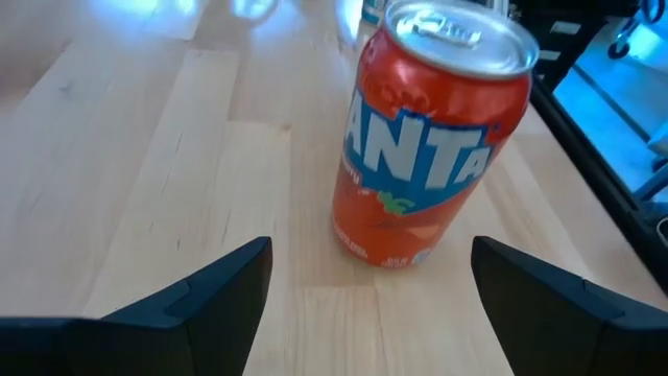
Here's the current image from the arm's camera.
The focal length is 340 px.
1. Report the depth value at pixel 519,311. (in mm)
81
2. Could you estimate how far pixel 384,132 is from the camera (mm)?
122
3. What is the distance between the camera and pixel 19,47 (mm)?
271
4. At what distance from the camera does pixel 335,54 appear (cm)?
33.5
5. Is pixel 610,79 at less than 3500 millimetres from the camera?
yes
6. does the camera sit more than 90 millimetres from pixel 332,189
yes
